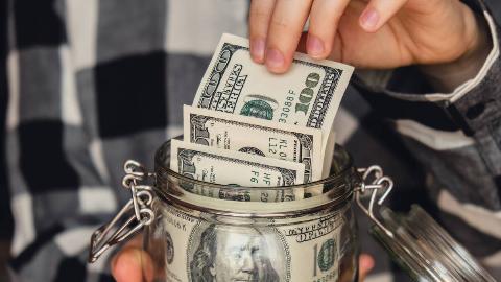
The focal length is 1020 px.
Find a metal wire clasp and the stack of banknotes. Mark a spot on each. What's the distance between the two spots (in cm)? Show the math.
Metal wire clasp: pixel (134, 218), depth ≈ 49.0 cm
Stack of banknotes: pixel (260, 120), depth ≈ 45.5 cm
Offset across the image ≈ 7.6 cm
Depth offset = 49.0 - 45.5 = 3.5 cm
Total distance = √(offset across the image² + depth offset²) = √(7.6² + 3.5²) = 8.4 cm
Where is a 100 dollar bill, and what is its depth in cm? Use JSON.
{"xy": [272, 91], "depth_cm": 47.9}
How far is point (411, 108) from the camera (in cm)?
60.0
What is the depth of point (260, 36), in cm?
49.5
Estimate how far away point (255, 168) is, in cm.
45.2
